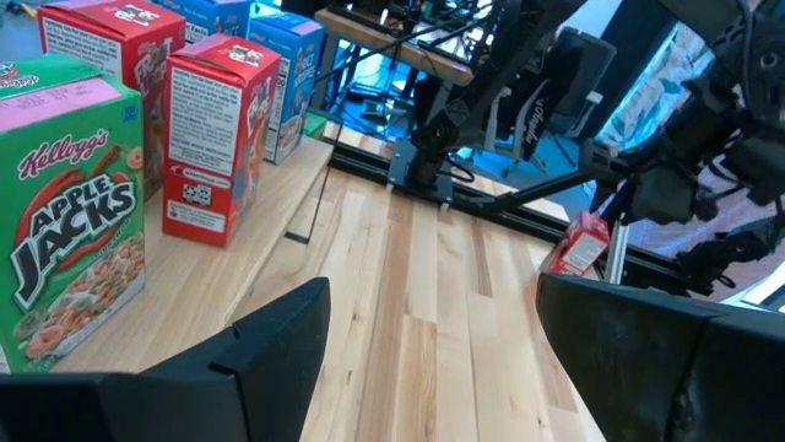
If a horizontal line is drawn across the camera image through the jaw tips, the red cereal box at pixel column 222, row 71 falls above it.
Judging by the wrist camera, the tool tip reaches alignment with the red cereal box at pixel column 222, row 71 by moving up.
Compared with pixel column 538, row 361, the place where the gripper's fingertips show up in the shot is higher.
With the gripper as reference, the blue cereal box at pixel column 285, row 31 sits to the left.
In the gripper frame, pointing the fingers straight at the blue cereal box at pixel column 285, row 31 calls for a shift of 10.1cm to the left and 9.4cm up.
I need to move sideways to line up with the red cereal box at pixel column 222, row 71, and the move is 10.4cm to the left.
